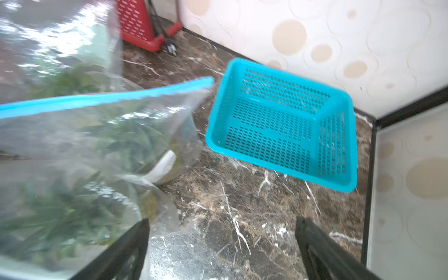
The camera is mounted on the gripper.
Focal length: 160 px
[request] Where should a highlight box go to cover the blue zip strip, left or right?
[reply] left
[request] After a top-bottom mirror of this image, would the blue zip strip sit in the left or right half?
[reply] left
